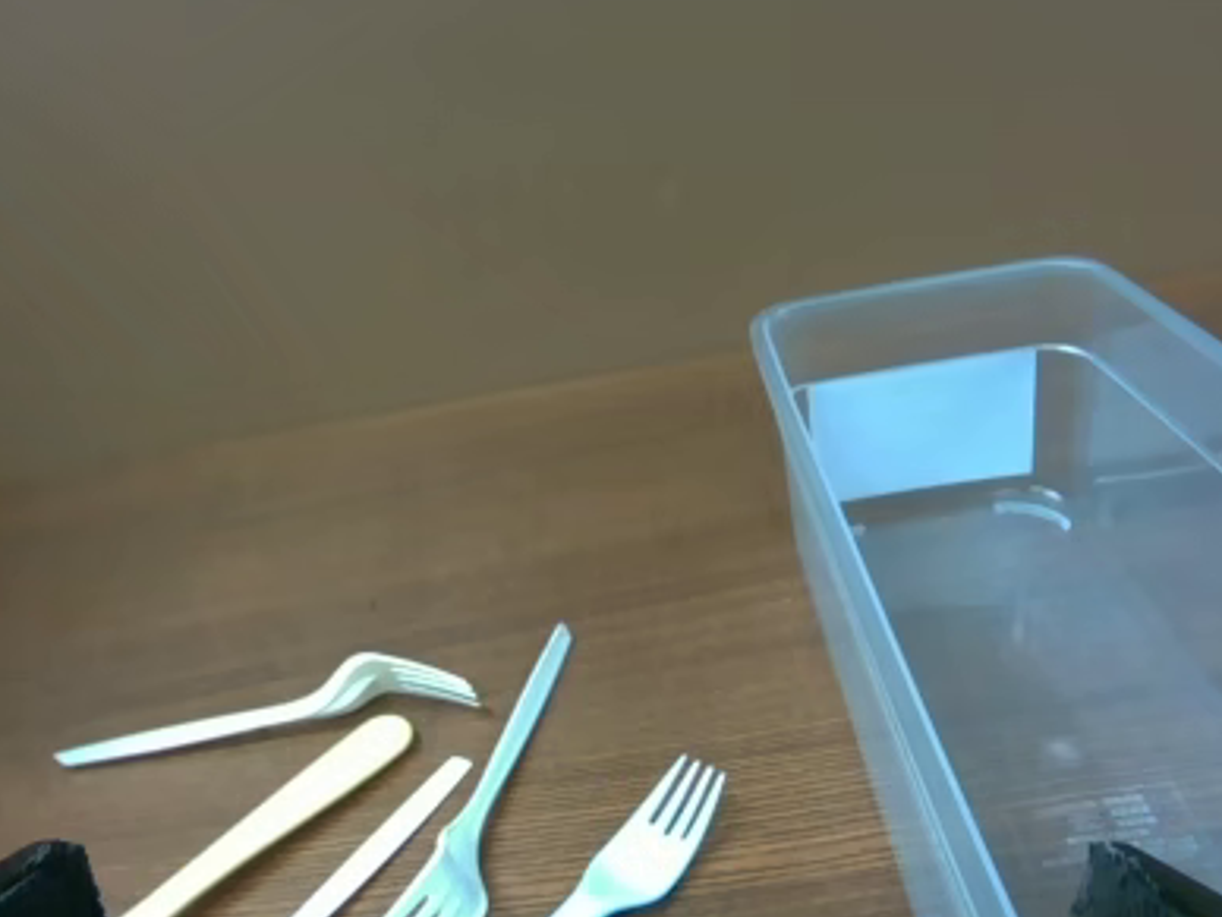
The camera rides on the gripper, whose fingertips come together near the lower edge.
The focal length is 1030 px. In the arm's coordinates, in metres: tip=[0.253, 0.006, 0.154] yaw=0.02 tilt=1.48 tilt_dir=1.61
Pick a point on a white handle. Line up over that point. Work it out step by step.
White handle: at (376, 745)
Spot straight below the gripper: below the picture
Offset right in the picture: about -0.108 m
Offset up in the picture: about 0.209 m
Picture right, in the arm's axes = (cos(yaw), sin(yaw)) = (cos(0.02), sin(0.02)) = (1.000, 0.020)
Picture up, in the arm's axes = (-sin(yaw), cos(yaw)) = (-0.020, 1.000)
Move = offset right * picture right + offset up * picture up = -0.108 * (1.000, 0.020) + 0.209 * (-0.020, 1.000) = (-0.112, 0.207) m
New position = tip + move = (0.253, 0.006) + (-0.112, 0.207) = (0.141, 0.213) m
Length of the move = sqrt((-0.112)^2 + 0.207^2) = 0.235 m
Lined up to begin with (within 0.02 m)? 0.235 >= 0.02, so no
